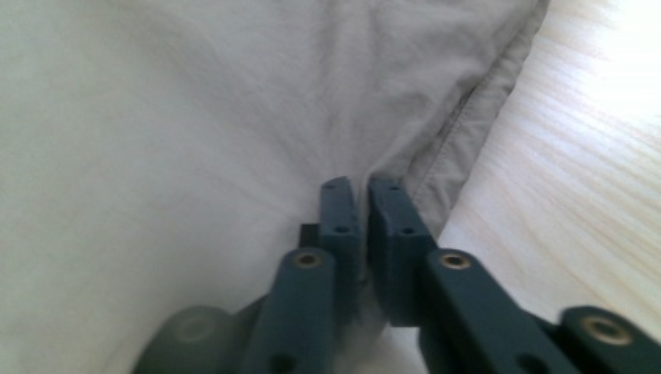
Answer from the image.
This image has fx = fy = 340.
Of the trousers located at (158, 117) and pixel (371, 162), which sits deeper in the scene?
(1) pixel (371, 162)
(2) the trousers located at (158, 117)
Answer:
(2) the trousers located at (158, 117)
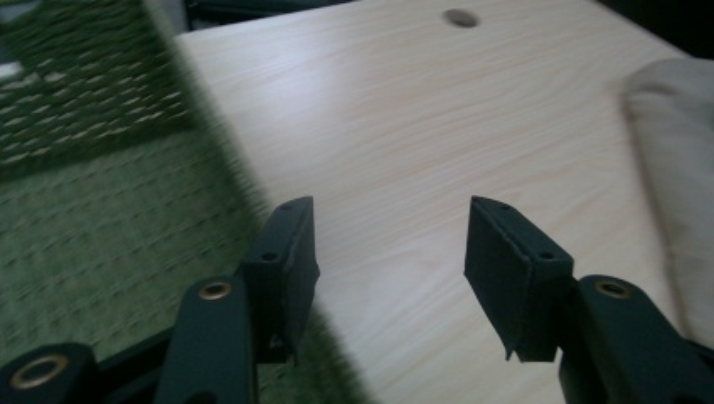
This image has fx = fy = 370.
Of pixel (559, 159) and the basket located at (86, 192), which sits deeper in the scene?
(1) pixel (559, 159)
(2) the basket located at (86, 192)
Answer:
(1) pixel (559, 159)
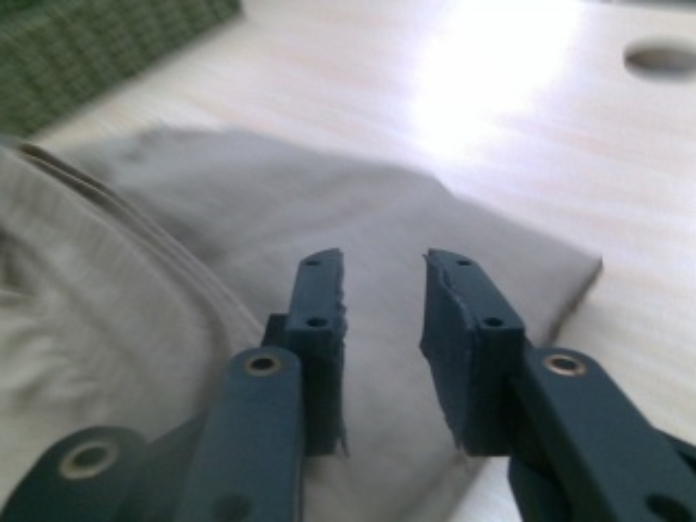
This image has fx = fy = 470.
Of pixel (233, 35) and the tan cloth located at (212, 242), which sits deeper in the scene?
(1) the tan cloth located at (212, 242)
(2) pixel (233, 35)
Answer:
(2) pixel (233, 35)
